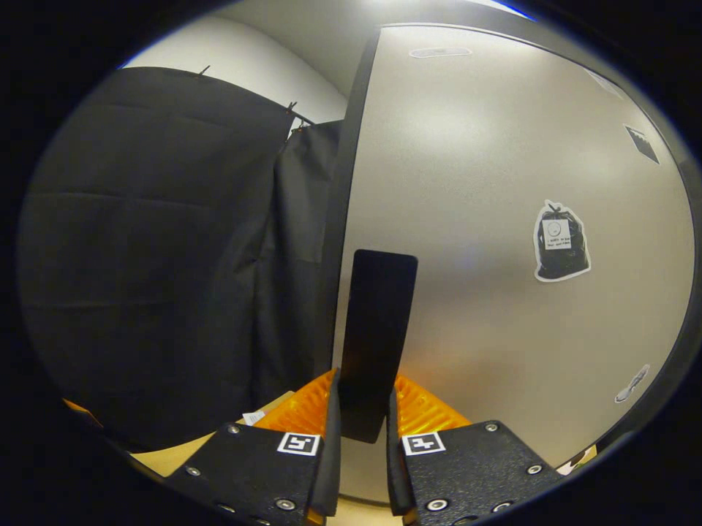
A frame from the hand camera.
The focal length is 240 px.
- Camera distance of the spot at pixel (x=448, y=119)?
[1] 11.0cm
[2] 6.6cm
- 1
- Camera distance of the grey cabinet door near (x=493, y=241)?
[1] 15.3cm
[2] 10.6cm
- 2
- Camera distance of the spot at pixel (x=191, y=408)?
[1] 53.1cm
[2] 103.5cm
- 1
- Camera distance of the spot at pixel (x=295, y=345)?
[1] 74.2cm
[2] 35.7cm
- 1
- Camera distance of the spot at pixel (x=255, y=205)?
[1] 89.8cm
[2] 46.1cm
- 1
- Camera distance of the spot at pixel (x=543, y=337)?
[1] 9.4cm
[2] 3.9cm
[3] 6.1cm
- 1
